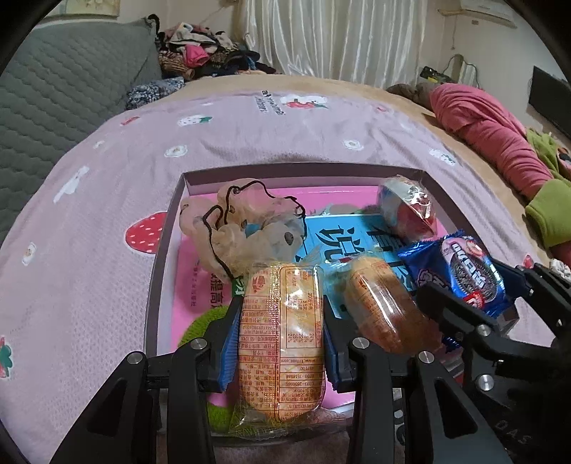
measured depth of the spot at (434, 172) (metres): 0.294
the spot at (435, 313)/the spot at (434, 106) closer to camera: spot at (435, 313)
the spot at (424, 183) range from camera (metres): 0.245
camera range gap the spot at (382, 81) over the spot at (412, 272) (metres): 1.792
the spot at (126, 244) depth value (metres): 0.176
